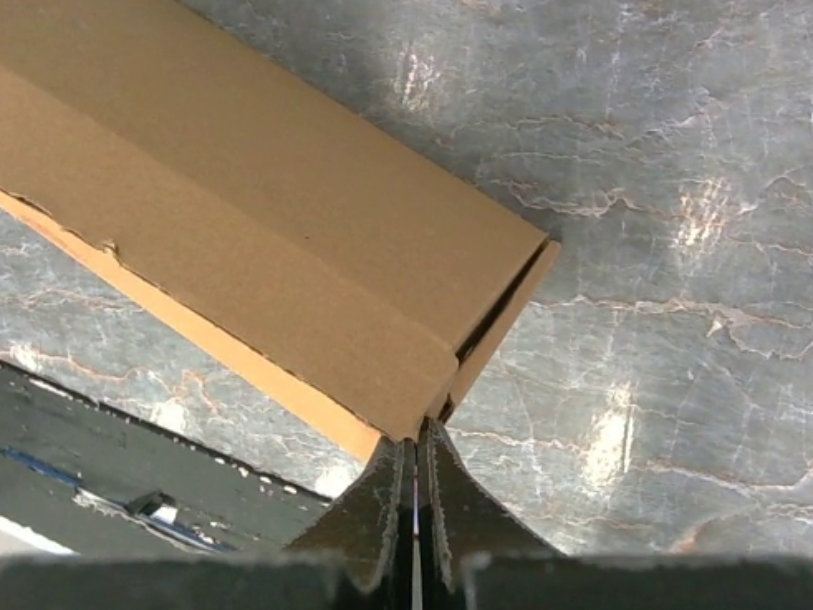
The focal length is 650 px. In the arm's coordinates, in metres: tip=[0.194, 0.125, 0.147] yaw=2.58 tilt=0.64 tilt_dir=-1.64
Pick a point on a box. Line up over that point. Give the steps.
Box: at (340, 272)
Going straight down, the gripper lands at: (523, 295)
Error right in the picture: about -0.025 m
Error up in the picture: about 0.033 m
Picture right, in the arm's axes = (cos(yaw), sin(yaw)) = (cos(2.58), sin(2.58)) = (-0.846, 0.533)
Picture up, in the arm's axes = (-sin(yaw), cos(yaw)) = (-0.533, -0.846)
Move = error right * picture right + error up * picture up = -0.025 * (-0.846, 0.533) + 0.033 * (-0.533, -0.846) = (0.004, -0.041) m
Target = tip + move = (0.194, 0.125) + (0.004, -0.041) = (0.198, 0.084) m
Distance to move = sqrt(0.004^2 + (-0.041)^2) = 0.041 m
Already lined up (within 0.02 m)? 0.041 >= 0.02, so no
